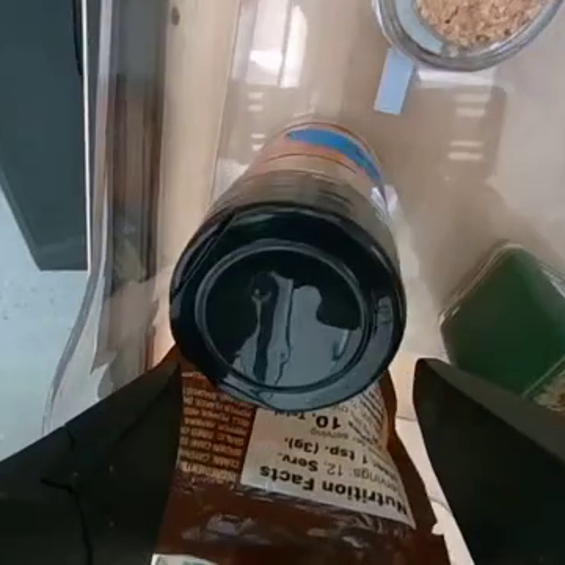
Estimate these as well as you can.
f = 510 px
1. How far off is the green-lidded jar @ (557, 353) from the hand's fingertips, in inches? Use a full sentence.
The gap between the jaw tips and the green-lidded jar @ (557, 353) is about 2.7 inches.
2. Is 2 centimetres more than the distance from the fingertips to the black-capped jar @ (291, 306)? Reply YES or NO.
NO.
